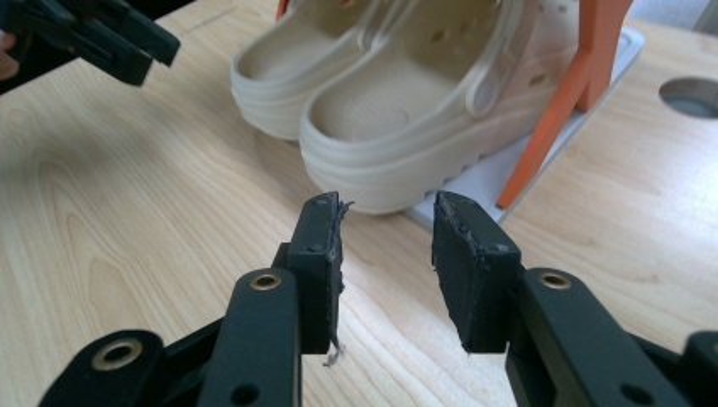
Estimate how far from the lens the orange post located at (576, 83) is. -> Close to 18.6 cm.
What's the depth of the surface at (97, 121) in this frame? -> Maybe 35.8 cm.
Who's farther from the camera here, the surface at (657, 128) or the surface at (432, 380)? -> I think the surface at (657, 128).
